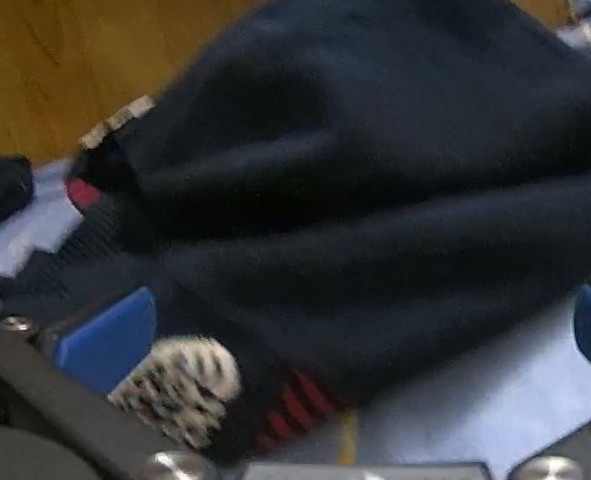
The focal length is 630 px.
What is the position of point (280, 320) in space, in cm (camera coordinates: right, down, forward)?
(-0.5, 2.5, 19.7)

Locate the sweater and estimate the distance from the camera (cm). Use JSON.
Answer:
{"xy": [376, 144], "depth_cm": 20.4}

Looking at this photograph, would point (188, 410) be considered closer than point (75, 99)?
Yes

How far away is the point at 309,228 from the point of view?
20.7cm

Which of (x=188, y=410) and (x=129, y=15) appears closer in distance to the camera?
(x=188, y=410)

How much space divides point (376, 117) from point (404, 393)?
0.303 feet

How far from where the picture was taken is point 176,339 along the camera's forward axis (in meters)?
0.20

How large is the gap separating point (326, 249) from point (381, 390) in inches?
1.89

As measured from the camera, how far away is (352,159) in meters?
0.20

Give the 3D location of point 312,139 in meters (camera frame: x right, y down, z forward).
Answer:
(0.006, -0.034, 0.211)

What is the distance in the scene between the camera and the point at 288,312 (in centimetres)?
19.7

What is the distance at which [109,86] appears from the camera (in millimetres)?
567

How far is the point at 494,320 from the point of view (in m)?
0.19

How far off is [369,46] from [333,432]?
5.41 inches

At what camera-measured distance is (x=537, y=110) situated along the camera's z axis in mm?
218

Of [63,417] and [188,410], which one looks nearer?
[63,417]

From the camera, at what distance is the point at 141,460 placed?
0.07 metres

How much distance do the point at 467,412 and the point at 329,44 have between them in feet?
0.45
